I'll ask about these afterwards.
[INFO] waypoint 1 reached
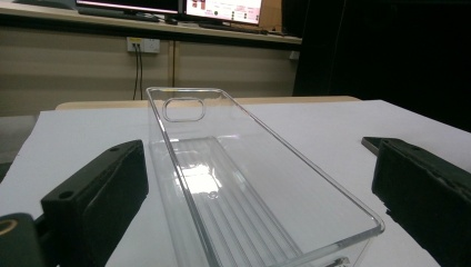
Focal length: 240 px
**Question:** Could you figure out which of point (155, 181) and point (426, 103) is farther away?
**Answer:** Point (426, 103)

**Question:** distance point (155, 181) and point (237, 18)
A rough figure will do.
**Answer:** Around 1.86 metres

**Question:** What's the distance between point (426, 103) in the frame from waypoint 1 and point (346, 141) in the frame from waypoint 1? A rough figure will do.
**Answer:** Around 1.14 metres

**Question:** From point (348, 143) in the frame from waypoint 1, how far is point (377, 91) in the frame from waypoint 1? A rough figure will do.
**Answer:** Around 1.27 metres

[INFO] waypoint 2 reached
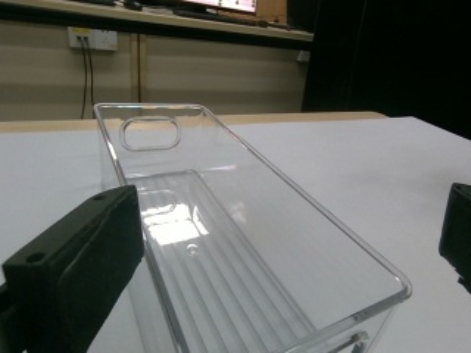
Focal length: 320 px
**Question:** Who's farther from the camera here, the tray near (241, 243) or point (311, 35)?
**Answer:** Point (311, 35)

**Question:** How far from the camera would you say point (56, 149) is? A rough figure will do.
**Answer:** Around 0.36 metres

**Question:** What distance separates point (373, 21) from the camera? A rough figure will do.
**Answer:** Around 1.43 metres

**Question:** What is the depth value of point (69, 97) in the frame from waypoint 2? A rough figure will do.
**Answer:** Around 1.37 metres

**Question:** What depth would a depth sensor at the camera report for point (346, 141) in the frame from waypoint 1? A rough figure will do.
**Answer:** Around 0.40 metres

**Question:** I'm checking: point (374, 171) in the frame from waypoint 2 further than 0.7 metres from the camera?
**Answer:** No

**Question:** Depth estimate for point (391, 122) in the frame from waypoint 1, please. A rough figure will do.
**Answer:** Around 0.53 metres

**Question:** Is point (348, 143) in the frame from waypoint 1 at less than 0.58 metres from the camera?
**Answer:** Yes

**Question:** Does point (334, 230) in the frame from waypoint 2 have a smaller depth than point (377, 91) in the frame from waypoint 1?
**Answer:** Yes

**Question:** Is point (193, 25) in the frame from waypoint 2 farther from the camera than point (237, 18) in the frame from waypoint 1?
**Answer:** No

